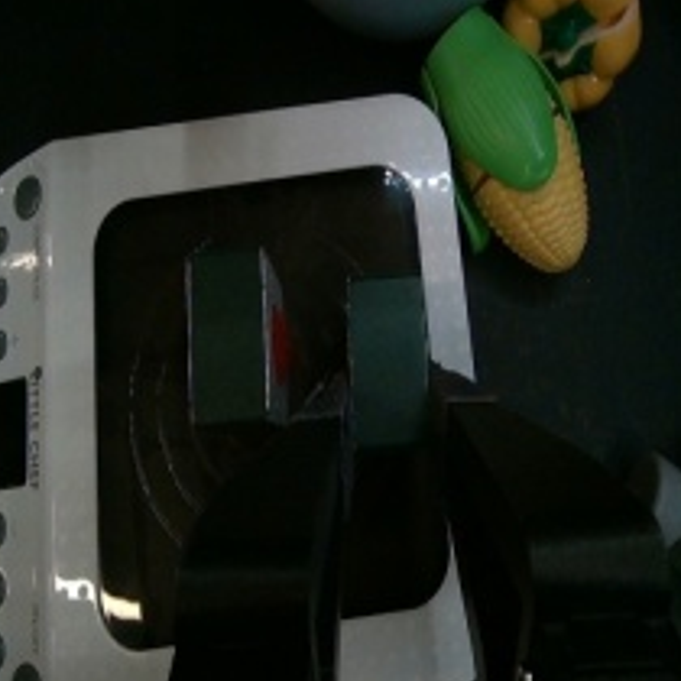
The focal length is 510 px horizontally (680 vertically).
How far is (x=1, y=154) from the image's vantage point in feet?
0.658

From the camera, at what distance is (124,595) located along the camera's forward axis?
0.552 ft

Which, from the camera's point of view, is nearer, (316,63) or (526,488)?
(526,488)

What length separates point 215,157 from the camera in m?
0.185

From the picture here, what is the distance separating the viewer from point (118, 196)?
18.5 cm

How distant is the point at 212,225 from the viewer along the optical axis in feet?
0.606

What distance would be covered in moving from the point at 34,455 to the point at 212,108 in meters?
0.113

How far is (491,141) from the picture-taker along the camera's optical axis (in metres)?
0.164

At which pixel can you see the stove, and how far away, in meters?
(79,244), 0.184 meters

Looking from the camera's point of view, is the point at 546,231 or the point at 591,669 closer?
the point at 591,669

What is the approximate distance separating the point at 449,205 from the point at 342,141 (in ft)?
0.138

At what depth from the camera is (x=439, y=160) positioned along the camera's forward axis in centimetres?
18.0

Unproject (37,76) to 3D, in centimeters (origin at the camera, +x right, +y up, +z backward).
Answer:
(-12.1, 7.9, -20.7)

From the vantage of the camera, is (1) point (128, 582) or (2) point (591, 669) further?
(1) point (128, 582)

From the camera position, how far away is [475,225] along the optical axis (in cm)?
17.9

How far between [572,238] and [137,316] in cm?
15.1

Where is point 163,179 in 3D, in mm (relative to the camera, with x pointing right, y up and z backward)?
(-63, 43, -185)

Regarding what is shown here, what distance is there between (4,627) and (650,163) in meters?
0.262
